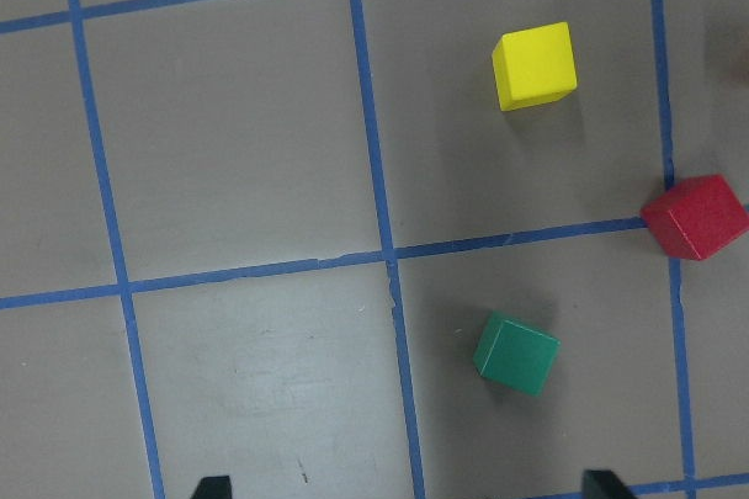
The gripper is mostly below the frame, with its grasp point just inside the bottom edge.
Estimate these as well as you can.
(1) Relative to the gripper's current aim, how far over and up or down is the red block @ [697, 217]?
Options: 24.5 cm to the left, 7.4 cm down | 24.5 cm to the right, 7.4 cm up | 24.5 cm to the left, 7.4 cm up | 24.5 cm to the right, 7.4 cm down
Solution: 24.5 cm to the right, 7.4 cm up
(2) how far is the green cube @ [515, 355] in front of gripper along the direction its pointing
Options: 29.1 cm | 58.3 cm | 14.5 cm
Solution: 29.1 cm
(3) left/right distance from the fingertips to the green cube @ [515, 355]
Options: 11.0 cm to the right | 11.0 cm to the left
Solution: 11.0 cm to the right
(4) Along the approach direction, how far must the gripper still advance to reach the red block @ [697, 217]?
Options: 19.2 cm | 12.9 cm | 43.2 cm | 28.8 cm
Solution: 28.8 cm
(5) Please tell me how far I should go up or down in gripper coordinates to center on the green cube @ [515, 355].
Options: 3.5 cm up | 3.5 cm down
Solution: 3.5 cm down
